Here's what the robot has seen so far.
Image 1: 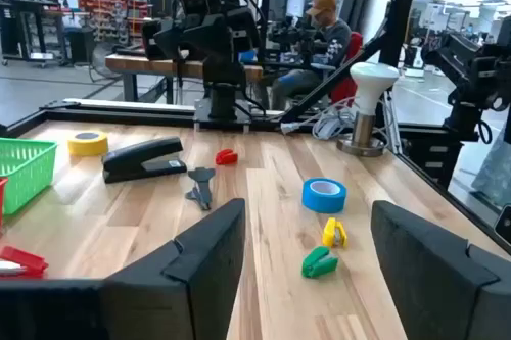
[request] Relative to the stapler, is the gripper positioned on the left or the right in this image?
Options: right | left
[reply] right
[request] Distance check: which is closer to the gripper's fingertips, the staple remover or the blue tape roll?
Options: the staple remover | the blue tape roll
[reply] the staple remover
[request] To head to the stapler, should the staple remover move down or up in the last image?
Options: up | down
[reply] up
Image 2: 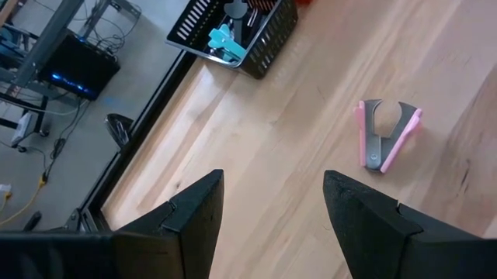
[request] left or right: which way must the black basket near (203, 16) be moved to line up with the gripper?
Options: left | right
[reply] right
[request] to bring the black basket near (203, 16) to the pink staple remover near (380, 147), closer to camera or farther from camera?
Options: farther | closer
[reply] closer
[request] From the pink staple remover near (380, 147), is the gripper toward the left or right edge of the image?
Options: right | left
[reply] left
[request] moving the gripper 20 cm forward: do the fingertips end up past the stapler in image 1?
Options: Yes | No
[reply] No
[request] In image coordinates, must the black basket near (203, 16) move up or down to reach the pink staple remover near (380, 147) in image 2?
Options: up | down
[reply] down
